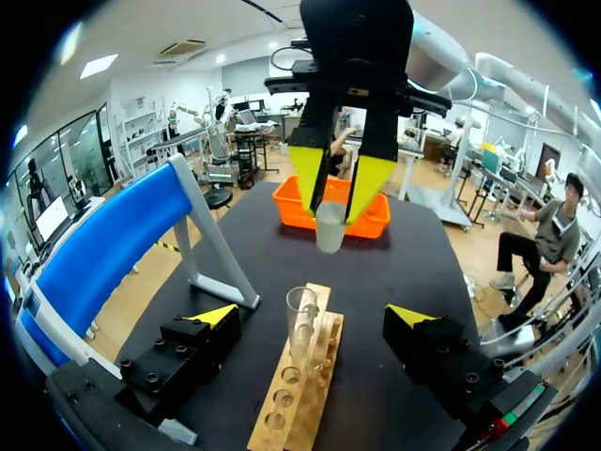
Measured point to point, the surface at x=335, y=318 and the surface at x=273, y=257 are 0.200 metres apart.
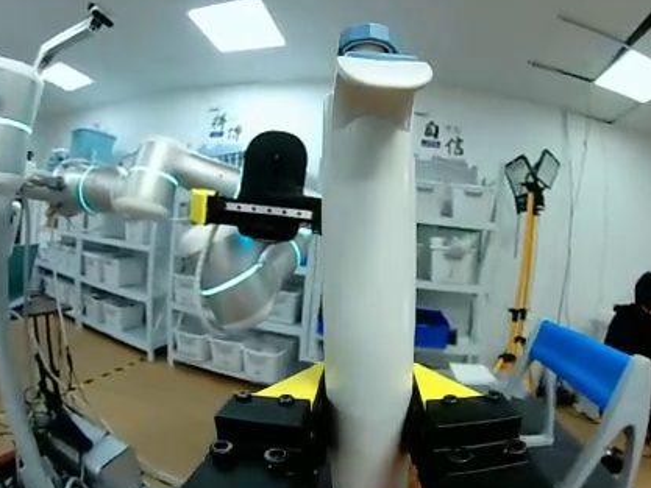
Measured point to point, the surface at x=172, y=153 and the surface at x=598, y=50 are 2.514 metres apart.
